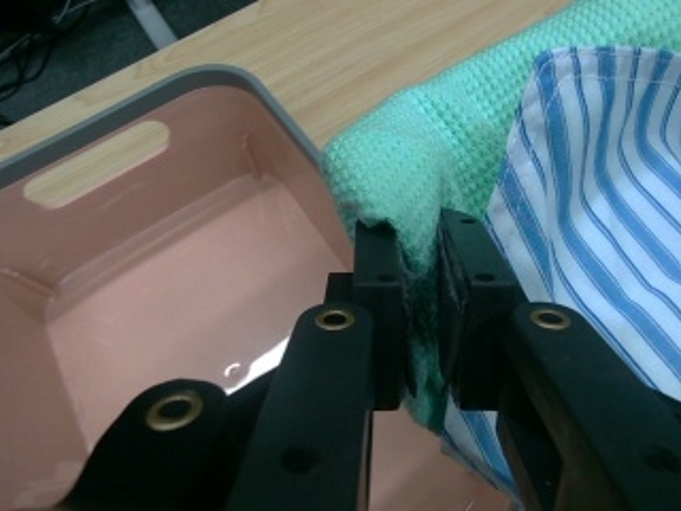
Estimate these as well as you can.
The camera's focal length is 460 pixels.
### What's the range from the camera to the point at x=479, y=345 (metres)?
0.077 m

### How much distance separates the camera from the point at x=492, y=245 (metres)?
0.088 m

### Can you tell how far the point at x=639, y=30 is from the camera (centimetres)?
11.5 cm

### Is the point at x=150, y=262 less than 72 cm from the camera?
Yes

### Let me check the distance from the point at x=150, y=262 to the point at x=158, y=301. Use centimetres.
2.9 cm

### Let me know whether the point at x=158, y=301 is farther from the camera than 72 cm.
No

